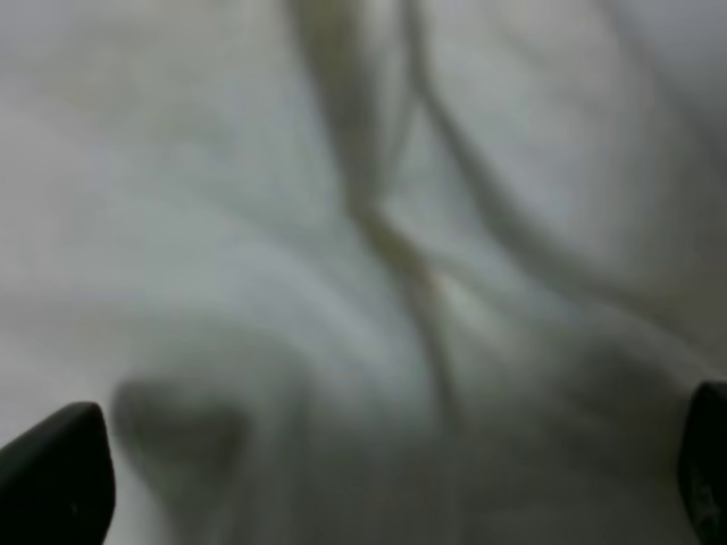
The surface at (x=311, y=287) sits 12.3 centimetres from the camera.
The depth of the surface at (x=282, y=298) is 12.3 centimetres.
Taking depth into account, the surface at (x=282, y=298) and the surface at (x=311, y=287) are 0.6 centimetres apart.
